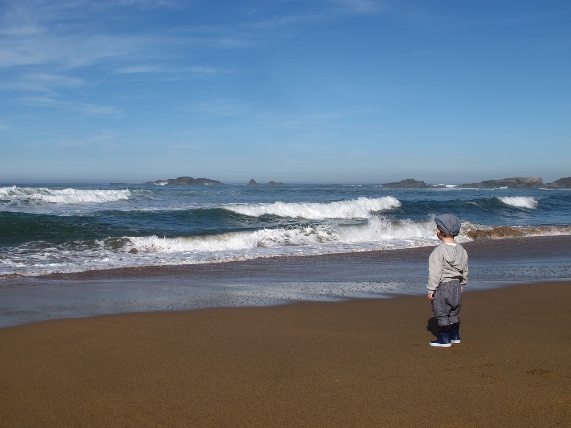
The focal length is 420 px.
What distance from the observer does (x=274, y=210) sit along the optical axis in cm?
2192

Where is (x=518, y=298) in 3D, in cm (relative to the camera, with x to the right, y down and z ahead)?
(327, 119, 593)

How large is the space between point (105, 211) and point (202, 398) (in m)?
16.7

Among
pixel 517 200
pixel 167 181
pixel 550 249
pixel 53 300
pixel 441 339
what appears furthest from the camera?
pixel 167 181

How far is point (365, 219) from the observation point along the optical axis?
20219mm

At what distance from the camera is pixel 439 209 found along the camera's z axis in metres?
23.6

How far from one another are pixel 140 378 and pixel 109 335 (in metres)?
1.26

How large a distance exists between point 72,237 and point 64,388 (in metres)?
9.92

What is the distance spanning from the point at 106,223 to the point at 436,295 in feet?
42.7

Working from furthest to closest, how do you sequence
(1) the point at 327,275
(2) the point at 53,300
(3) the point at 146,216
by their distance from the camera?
(3) the point at 146,216, (1) the point at 327,275, (2) the point at 53,300

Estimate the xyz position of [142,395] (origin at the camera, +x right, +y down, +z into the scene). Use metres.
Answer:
(-1.00, 1.27, 2.96)

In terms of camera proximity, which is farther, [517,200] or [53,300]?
[517,200]

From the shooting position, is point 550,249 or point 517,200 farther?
point 517,200

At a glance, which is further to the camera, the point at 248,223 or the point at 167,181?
the point at 167,181

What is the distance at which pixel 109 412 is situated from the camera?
275 centimetres

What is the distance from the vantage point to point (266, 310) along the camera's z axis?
537cm

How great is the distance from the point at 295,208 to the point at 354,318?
17314 mm

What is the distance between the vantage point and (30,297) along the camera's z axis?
20.2ft

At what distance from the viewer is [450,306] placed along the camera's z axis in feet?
12.8

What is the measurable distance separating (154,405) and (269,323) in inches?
81.5

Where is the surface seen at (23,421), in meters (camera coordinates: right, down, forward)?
(-1.65, 1.30, 2.66)

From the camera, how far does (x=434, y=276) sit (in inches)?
155

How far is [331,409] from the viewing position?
2744 mm
